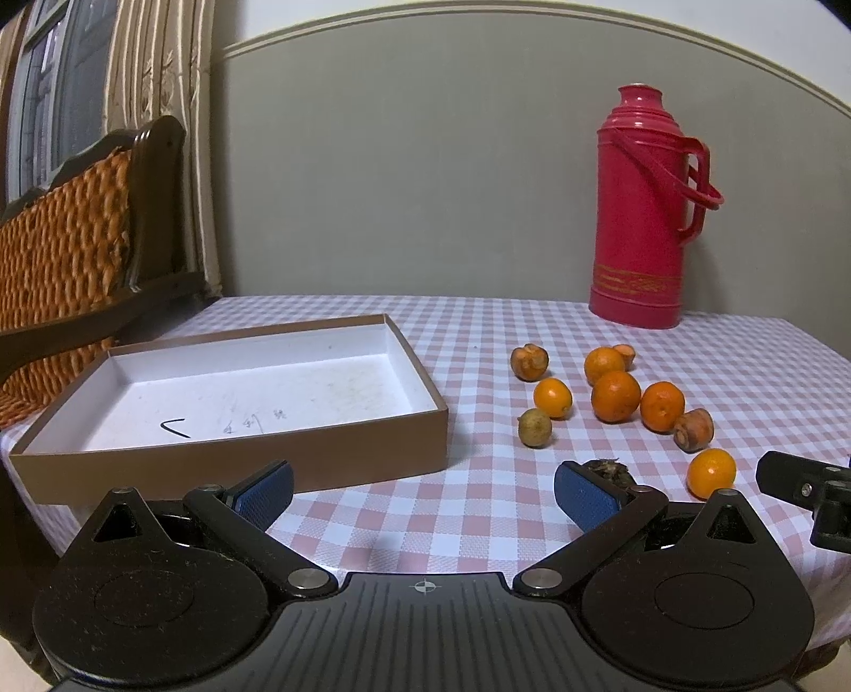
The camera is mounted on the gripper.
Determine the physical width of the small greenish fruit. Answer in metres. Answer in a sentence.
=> From the image, the width of the small greenish fruit is estimated at 0.024 m.
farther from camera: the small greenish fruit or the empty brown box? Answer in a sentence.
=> Ranking the small greenish fruit and the empty brown box by depth, the farther comes out as the small greenish fruit.
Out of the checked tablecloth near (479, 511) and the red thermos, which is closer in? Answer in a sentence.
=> Depth-wise, of the checked tablecloth and the red thermos, the nearer is the checked tablecloth.
